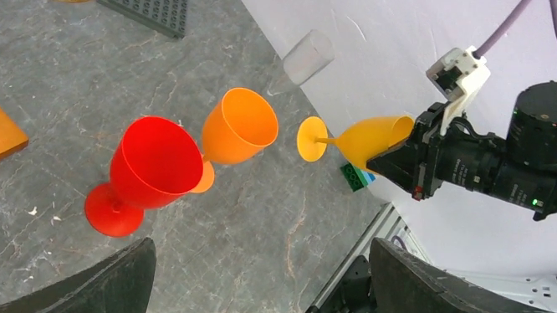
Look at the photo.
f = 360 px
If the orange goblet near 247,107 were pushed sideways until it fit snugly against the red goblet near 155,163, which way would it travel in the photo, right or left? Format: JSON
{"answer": "left"}
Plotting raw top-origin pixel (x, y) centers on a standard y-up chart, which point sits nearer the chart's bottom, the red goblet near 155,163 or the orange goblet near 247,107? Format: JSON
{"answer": "the orange goblet"}
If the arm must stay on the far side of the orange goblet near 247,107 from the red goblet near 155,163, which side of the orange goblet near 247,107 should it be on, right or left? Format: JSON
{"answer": "right"}
